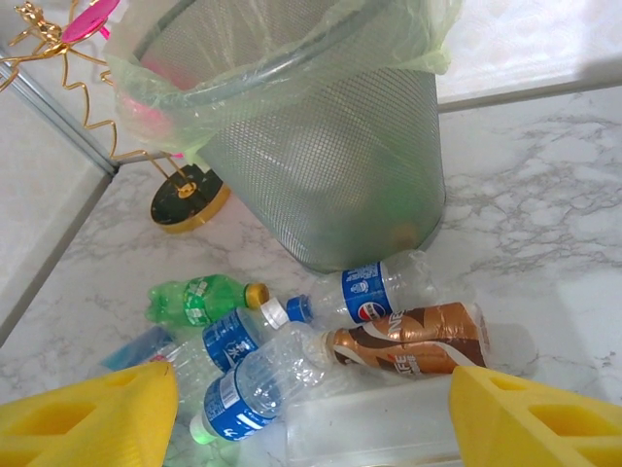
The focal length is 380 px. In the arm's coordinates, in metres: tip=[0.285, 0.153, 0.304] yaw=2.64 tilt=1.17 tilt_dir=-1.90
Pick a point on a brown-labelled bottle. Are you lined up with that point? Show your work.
Brown-labelled bottle: at (418, 341)
Where the gripper would land if lowered straight down: below the picture
Gap right in the picture ≈ 0.005 m
Gap up in the picture ≈ 0.110 m
Picture right, in the arm's axes = (cos(yaw), sin(yaw)) = (cos(2.64), sin(2.64)) = (-0.877, 0.481)
Picture up, in the arm's axes = (-sin(yaw), cos(yaw)) = (-0.481, -0.877)
Move = gap right × picture right + gap up × picture up = 0.005 × (-0.877, 0.481) + 0.110 × (-0.481, -0.877) = (-0.057, -0.094) m
Target = tip + move = (0.285, 0.153) + (-0.057, -0.094) = (0.228, 0.059) m
Distance to move = √((-0.057)² + (-0.094)²) = 0.110 m
Lined up (within 0.02 m)? 0.110 ≥ 0.02, so no
